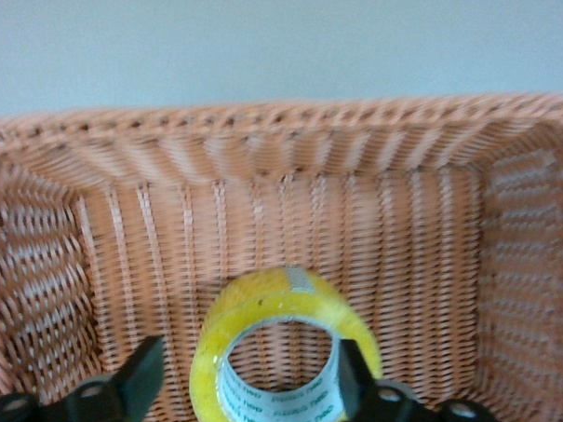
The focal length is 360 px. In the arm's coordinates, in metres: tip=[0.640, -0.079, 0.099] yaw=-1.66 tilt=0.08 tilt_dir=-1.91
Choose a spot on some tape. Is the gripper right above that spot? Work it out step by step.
Tape: pixel (252, 311)
Going straight down, the gripper lands at: (250, 330)
Offset right in the image ~ 0.001 m
Offset up in the image ~ 0.011 m
Image right, in the arm's axes = (cos(yaw), sin(yaw)) = (cos(-1.66), sin(-1.66)) = (-0.089, -0.996)
Image up, in the arm's axes = (-sin(yaw), cos(yaw)) = (0.996, -0.089)
Move = offset right * image right + offset up * image up = 0.001 * (-0.089, -0.996) + 0.011 * (0.996, -0.089) = (0.011, -0.002) m
New position = tip + move = (0.640, -0.079) + (0.011, -0.002) = (0.651, -0.081) m
Length of the move = sqrt(0.011**2 + (-0.002)**2) = 0.011 m
Lined up (within 0.02 m)? 0.011 < 0.02, so yes
